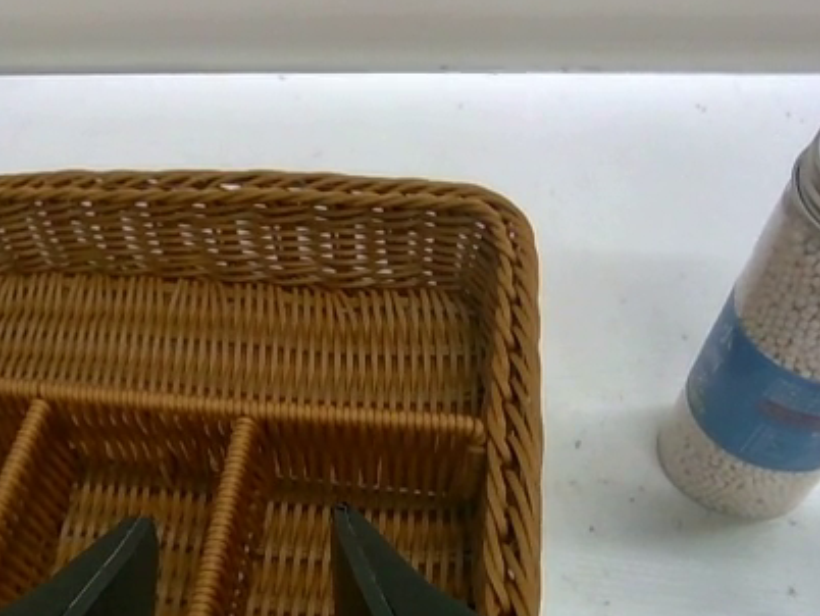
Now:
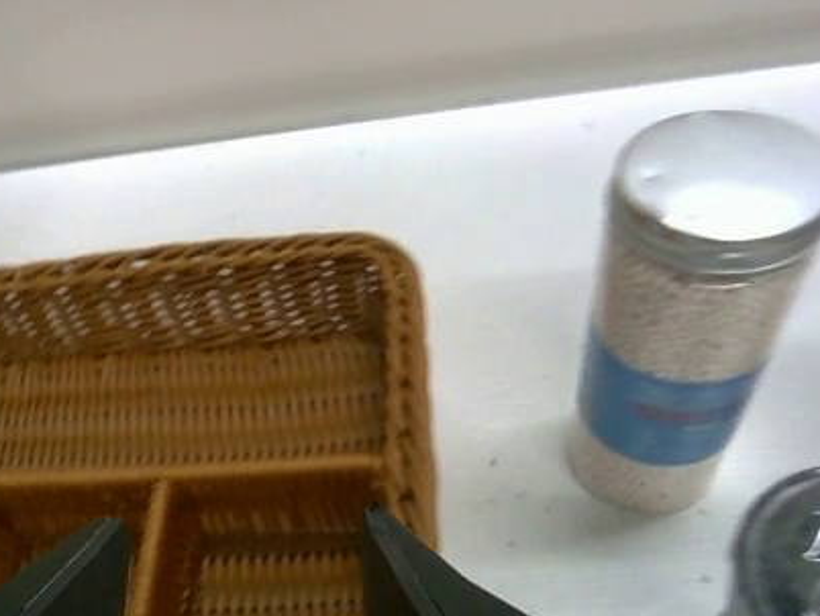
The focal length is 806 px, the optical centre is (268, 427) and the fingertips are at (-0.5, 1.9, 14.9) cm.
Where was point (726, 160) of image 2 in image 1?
out of view
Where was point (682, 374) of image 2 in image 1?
out of view
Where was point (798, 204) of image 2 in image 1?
out of view
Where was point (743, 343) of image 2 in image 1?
out of view
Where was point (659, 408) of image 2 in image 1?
[789, 410]
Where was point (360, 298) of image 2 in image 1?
[459, 255]
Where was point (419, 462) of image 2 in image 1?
[525, 430]
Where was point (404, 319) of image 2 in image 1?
[517, 281]
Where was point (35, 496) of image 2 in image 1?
[105, 415]
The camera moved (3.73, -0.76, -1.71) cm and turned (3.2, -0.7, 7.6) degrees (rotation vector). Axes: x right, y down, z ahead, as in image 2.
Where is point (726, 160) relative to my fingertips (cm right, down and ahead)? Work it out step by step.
Same point in image 1: out of view, so can't triangulate
Estimated depth ≈ 22.5 cm
Right of the camera ≈ 13.0 cm
Down from the camera ≈ -7.6 cm
Offset = (right, down, depth) - fingertips = (13.0, -7.6, 22.5) - (-0.5, 1.9, 14.9) = (13.5, -9.5, 7.6) cm
Between the fingers? no
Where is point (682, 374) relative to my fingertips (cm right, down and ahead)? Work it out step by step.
Same point in image 1: out of view, so can't triangulate
Estimated depth ≈ 25.6 cm
Right of the camera ≈ 13.3 cm
Down from the camera ≈ -1.7 cm
Offset = (right, down, depth) - fingertips = (13.3, -1.7, 25.6) - (-0.5, 1.9, 14.9) = (13.8, -3.6, 10.7) cm
Between the fingers? no
